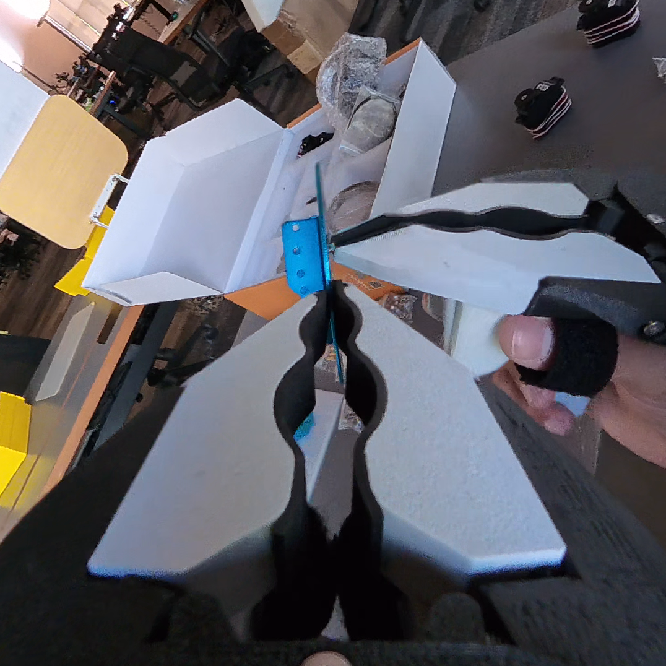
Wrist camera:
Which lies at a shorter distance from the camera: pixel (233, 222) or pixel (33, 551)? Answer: pixel (33, 551)
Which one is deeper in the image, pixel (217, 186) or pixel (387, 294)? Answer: pixel (217, 186)
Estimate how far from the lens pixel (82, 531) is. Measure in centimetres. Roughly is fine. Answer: 7 cm
